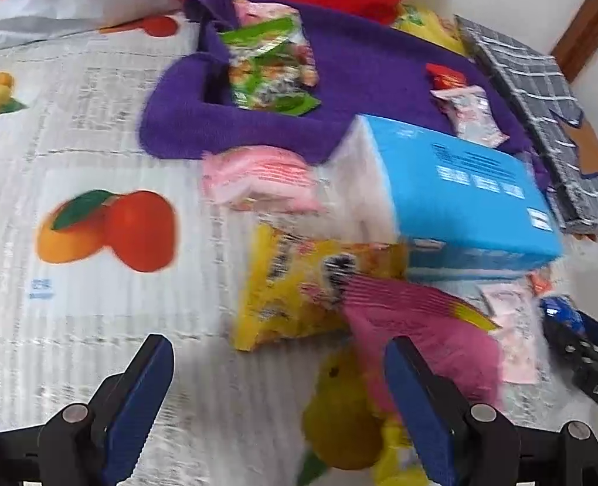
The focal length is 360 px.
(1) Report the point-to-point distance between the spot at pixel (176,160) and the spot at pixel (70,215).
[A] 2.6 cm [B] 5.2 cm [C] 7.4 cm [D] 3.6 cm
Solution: [C]
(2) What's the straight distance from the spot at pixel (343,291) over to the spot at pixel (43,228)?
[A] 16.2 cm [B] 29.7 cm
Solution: [A]
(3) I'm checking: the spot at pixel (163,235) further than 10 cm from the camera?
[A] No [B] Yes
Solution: [B]
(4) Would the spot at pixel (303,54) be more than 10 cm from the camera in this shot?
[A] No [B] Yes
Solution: [B]
